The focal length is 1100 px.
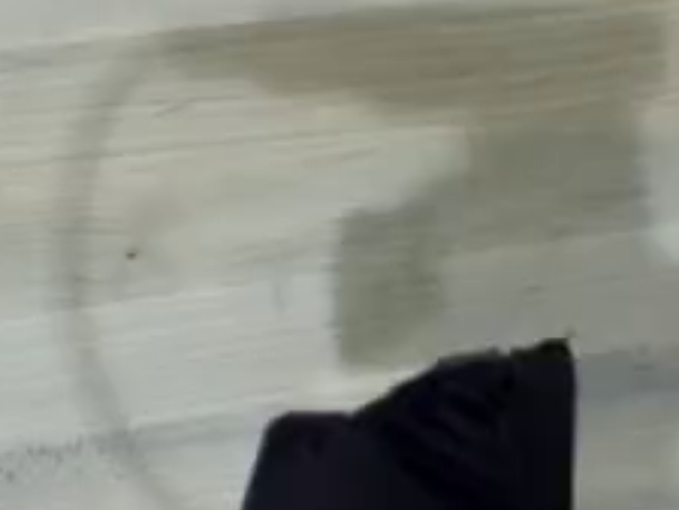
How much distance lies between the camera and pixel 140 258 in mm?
419

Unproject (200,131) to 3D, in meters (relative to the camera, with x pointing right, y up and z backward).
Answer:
(-0.047, 0.044, -0.412)

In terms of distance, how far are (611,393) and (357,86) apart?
15.0cm

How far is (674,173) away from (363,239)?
0.12 m

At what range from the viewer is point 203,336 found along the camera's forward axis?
0.42m

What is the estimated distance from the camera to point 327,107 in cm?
40.8

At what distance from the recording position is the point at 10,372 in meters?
0.43

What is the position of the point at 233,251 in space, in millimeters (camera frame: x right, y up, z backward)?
(-36, 1, -416)

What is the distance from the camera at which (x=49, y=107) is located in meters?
0.41

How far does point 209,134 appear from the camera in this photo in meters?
0.41

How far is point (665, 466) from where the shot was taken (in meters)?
0.41

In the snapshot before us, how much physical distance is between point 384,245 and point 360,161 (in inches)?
1.26

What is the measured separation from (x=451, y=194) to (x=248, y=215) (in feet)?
0.24

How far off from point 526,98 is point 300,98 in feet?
0.27

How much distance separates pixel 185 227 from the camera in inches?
16.40

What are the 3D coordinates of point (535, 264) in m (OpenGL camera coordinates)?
(0.074, -0.003, -0.409)

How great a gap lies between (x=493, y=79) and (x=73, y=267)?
6.47 inches

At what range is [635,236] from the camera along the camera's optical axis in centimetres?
40.5
